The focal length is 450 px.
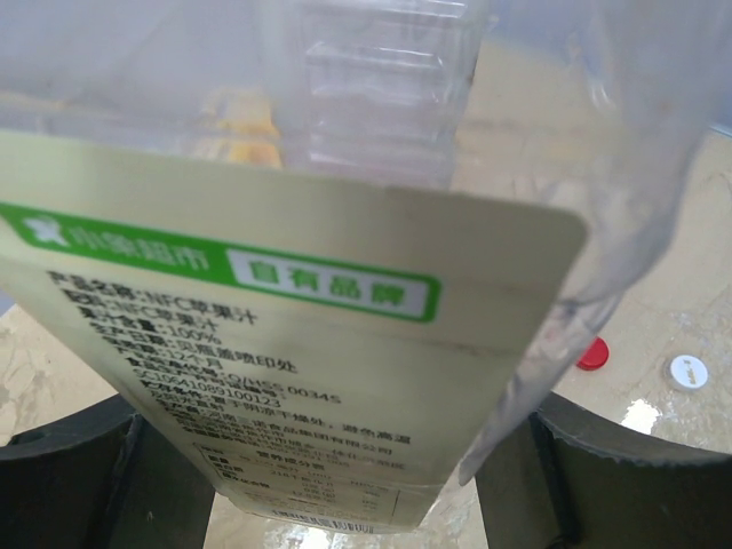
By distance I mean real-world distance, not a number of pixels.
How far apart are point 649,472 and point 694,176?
53.1 cm

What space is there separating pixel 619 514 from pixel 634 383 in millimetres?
393

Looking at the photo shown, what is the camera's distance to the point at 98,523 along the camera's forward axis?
0.230ft

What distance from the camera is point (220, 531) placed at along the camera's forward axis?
38.4 centimetres

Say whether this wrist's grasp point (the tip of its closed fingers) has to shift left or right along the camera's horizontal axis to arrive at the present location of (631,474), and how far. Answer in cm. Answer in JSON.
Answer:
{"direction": "right", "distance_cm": 3.8}

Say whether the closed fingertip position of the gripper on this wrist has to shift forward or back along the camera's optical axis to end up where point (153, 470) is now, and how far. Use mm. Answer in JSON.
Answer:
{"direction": "back", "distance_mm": 60}

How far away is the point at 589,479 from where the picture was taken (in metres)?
0.060

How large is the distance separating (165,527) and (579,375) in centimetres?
38.1

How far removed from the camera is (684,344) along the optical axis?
0.395 metres

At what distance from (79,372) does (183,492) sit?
0.453m

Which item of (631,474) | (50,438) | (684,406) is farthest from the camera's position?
(684,406)

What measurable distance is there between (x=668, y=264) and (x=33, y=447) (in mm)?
494

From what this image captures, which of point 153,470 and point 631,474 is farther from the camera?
point 153,470

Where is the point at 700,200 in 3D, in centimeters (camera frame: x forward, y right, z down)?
(45.0, 33.4, -7.9)

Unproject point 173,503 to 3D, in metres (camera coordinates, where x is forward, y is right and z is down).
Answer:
(0.096, -0.044, 0.049)

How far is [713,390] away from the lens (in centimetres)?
37.7

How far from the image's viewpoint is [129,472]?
0.079 meters

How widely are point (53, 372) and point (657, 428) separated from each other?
0.589m

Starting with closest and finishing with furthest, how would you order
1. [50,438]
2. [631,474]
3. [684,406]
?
1. [631,474]
2. [50,438]
3. [684,406]

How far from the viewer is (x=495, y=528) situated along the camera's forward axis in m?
0.106

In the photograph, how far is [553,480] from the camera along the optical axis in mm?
72

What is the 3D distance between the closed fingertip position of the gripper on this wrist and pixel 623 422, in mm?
333

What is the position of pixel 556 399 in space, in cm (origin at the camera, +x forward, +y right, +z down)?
(9.5, 3.9, 2.6)

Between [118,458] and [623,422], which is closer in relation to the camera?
[118,458]

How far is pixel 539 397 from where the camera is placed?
9.6 centimetres

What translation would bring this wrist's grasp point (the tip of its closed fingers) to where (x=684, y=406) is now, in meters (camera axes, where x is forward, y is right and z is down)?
(0.227, 0.273, 0.085)

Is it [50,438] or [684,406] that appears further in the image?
[684,406]
